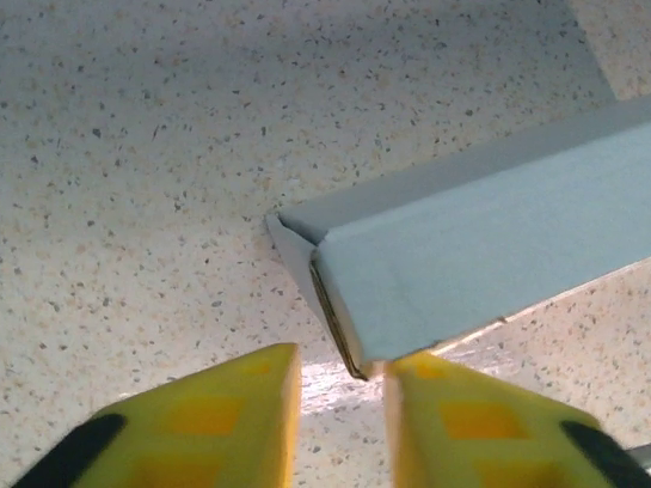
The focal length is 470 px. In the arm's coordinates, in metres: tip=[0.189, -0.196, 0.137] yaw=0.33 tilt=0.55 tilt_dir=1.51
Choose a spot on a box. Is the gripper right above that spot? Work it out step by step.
Box: at (411, 260)
Where the gripper would land: (341, 371)
Error right in the image ≈ 0.012 m
Error up in the image ≈ 0.022 m
Image right, in the arm's axes = (cos(yaw), sin(yaw)) = (cos(0.33), sin(0.33)) = (0.946, 0.324)
Image up, in the arm's axes = (-sin(yaw), cos(yaw)) = (-0.324, 0.946)
Move = error right × image right + error up × image up = 0.012 × (0.946, 0.324) + 0.022 × (-0.324, 0.946) = (0.004, 0.025) m
Goal = tip + move = (0.189, -0.196) + (0.004, 0.025) = (0.193, -0.171) m
Distance to move = √(0.004² + 0.025²) = 0.025 m
Lined up (within 0.02 m)? 0.025 ≥ 0.02, so no
